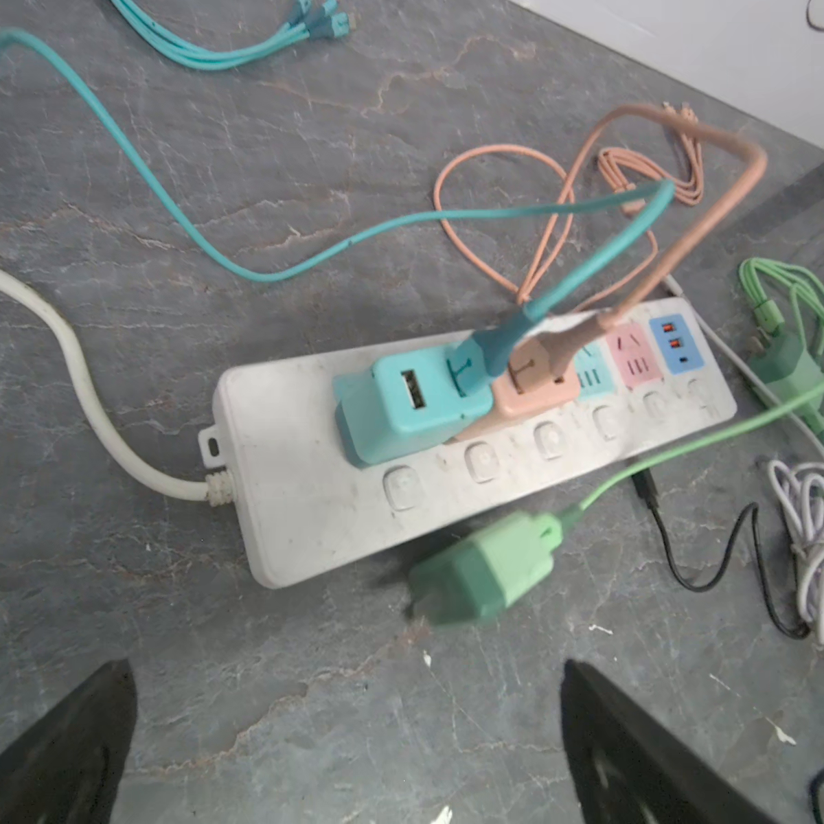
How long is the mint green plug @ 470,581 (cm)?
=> close to 7.4 cm
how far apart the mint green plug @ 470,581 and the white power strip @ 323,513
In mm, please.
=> Straight line: 61 mm.
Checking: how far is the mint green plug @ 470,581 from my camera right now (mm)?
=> The mint green plug @ 470,581 sits about 176 mm away.
